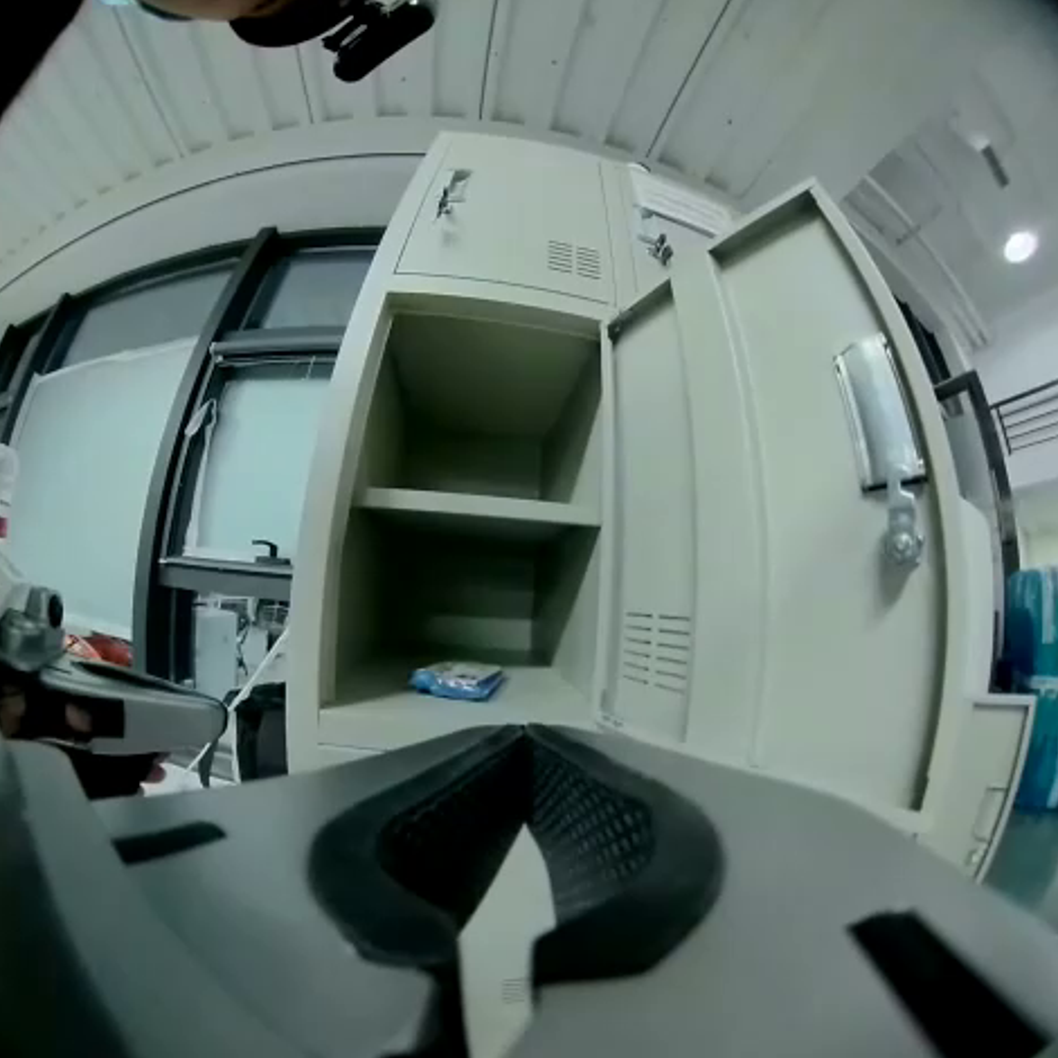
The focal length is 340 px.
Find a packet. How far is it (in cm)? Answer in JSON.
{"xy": [460, 683], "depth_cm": 33.0}
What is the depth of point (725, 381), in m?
0.212
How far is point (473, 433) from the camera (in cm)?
70.5
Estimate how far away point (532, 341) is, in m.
0.390
